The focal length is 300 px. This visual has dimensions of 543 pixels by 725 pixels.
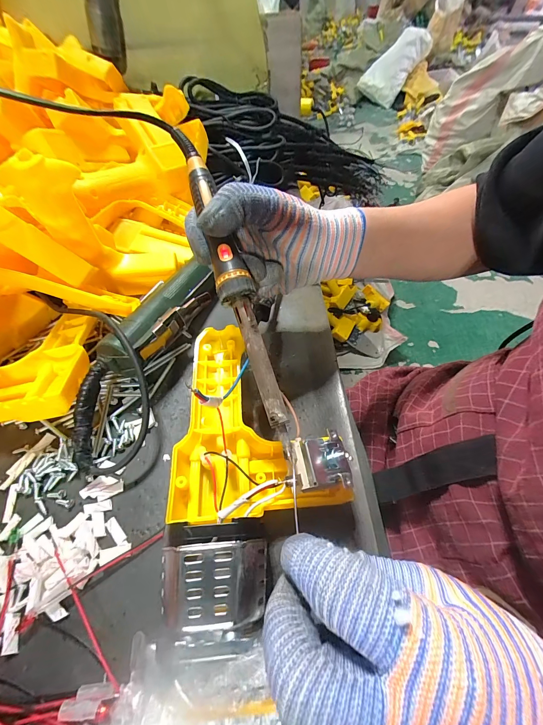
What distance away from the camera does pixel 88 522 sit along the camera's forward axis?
0.691ft

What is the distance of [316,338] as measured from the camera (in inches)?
12.15

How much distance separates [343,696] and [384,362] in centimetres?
117.6

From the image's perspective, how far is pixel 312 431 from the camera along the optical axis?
0.247 meters

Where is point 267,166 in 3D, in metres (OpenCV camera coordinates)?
(-0.006, -0.311, 0.481)

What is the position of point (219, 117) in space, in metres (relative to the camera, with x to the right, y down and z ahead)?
(-0.082, -0.385, 0.476)

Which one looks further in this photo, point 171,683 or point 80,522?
point 80,522

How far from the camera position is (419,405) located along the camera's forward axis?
0.350m

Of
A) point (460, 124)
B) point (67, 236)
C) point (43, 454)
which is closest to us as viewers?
point (43, 454)

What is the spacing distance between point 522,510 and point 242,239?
10.50 inches

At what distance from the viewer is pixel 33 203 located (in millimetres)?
248

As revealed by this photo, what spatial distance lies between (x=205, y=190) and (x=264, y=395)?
0.487 feet

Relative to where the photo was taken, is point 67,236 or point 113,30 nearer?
point 67,236

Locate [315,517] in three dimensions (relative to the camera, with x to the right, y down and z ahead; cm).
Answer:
(3.1, 10.8, 21.0)

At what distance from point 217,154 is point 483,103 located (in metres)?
2.478

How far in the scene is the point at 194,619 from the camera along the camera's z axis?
14.3 cm

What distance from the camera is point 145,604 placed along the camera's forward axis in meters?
0.182

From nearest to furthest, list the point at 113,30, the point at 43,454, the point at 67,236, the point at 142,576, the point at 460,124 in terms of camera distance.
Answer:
the point at 142,576 → the point at 43,454 → the point at 67,236 → the point at 113,30 → the point at 460,124

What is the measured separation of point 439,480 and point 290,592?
197 mm

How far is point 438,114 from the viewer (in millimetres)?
2056

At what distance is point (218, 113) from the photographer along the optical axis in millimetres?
479

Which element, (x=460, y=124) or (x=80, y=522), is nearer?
(x=80, y=522)

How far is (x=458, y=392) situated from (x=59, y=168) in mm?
400
